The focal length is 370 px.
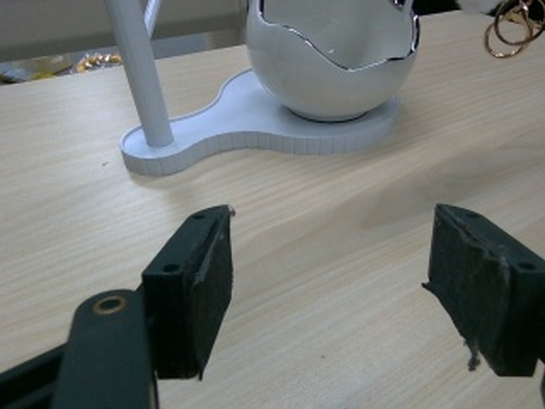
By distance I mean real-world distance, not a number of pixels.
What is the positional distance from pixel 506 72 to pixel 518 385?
1.287 feet

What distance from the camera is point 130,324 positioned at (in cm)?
6.4

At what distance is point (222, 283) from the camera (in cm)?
9.4

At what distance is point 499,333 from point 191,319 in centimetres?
6.0

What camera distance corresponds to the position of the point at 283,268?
8.17 inches

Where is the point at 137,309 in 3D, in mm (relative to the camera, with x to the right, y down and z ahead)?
(-24, 19, 68)

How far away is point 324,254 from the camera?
0.214 m

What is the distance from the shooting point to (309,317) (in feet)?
0.599

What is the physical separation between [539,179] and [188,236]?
281 millimetres

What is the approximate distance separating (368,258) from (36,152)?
0.269 m

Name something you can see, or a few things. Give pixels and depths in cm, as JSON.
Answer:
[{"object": "white bowl", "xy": [329, 77], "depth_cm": 25.1}]

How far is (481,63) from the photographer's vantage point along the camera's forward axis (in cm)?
43.7

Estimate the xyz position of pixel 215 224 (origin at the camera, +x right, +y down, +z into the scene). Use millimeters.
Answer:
(-14, 5, 95)

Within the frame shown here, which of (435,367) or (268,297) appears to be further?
(268,297)

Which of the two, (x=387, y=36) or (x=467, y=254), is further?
(x=387, y=36)

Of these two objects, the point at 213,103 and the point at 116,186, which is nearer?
the point at 116,186

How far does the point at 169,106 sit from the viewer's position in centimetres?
36.5

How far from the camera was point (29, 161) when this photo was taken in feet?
0.977
